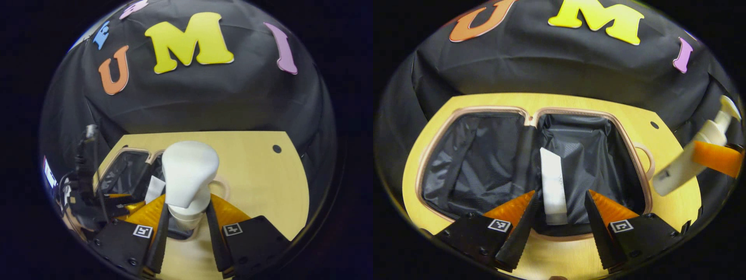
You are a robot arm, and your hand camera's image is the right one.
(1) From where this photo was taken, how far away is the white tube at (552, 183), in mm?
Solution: The white tube at (552, 183) sits about 191 mm away.
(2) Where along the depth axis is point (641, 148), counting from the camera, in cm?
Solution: I'd say 35.0 cm.
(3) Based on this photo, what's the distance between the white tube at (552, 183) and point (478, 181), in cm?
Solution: Around 13.3 cm, point to point.
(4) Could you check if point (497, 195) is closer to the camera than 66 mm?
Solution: No.
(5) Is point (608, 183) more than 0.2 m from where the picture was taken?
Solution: Yes.
